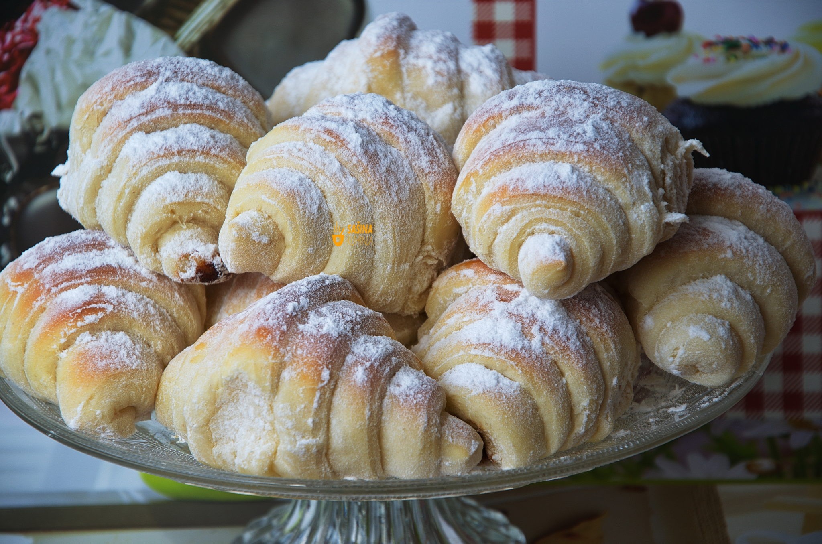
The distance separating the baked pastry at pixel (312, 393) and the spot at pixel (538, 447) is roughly 8 centimetres.
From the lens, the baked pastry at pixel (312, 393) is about 35 centimetres away.
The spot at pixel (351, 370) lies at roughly 36 centimetres from the camera.
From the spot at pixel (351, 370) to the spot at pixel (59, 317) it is 10 centimetres.
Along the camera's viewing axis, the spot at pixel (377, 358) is 36 centimetres out.
